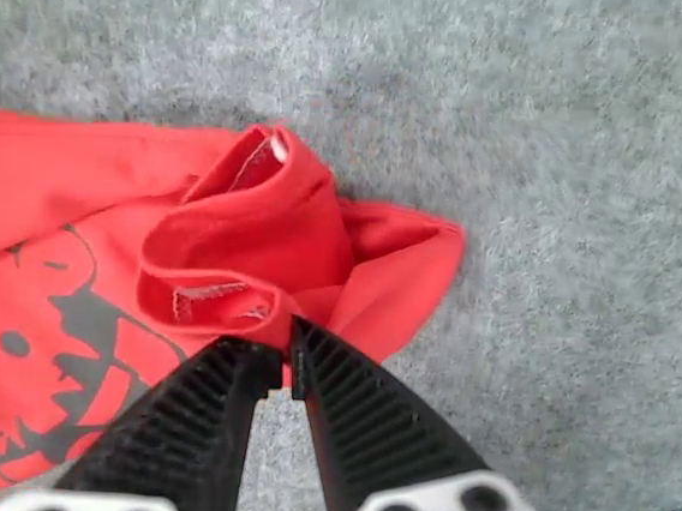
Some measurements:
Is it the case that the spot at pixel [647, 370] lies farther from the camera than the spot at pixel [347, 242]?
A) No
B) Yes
B
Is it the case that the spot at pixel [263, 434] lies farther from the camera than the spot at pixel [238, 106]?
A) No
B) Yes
B
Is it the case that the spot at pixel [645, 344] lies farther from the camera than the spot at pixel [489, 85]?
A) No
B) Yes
B
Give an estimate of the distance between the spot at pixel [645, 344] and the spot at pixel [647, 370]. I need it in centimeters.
1.2 cm
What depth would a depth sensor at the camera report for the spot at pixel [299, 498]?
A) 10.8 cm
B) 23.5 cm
B
